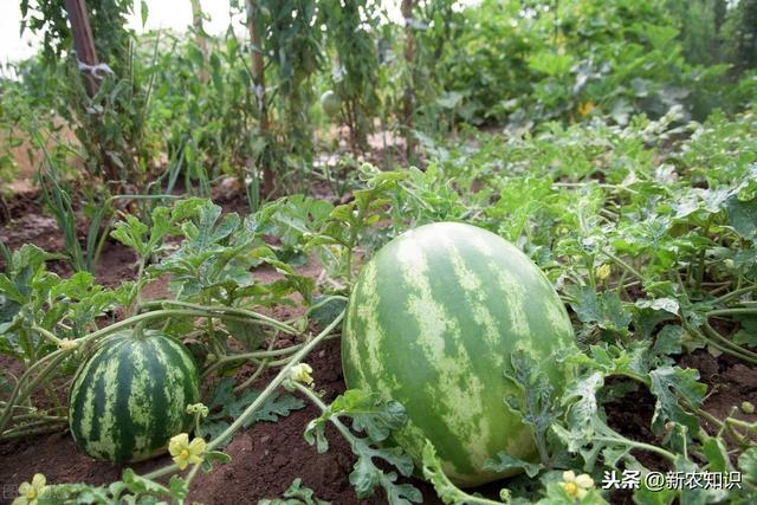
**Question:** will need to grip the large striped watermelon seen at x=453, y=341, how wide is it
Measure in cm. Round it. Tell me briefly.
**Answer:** Best guess: 24 centimetres.

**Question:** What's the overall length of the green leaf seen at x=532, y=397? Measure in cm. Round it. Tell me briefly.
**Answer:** 11 centimetres, roughly.

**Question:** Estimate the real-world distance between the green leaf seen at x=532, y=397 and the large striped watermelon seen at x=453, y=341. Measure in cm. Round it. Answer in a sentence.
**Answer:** It comes to 10 centimetres.

